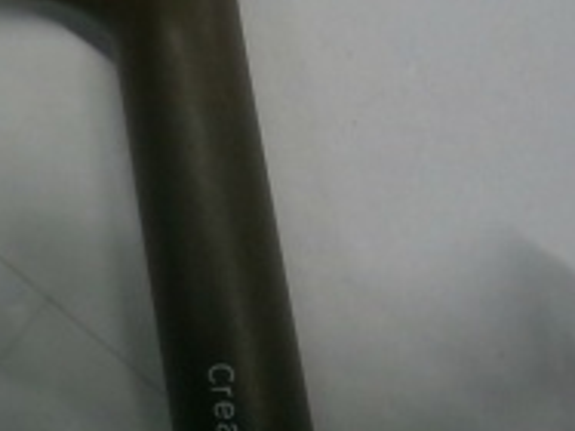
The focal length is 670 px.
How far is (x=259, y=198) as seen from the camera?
93mm

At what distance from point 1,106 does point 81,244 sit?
1.02 inches

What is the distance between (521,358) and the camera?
11.0 centimetres

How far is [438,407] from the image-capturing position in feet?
0.35

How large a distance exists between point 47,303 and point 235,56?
1.88 inches

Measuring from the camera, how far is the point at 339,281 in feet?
0.35

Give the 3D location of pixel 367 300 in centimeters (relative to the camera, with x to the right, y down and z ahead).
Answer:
(1.2, 1.3, 10.7)

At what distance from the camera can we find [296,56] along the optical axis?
10.8 cm

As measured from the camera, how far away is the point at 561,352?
0.11 meters

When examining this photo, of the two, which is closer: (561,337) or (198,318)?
(198,318)

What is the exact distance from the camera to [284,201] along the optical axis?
0.350ft

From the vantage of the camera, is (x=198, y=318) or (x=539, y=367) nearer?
(x=198, y=318)

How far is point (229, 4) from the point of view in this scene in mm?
100

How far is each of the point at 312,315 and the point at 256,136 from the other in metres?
0.03

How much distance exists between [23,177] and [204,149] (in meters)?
0.03

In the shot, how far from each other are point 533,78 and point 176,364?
7.2cm

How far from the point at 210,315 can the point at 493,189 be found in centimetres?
5.2

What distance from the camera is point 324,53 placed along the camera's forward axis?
0.357 feet

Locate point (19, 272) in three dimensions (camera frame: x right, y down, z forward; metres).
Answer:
(-0.042, 0.009, 0.101)

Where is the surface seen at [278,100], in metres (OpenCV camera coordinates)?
(-0.002, -0.018, 0.108)
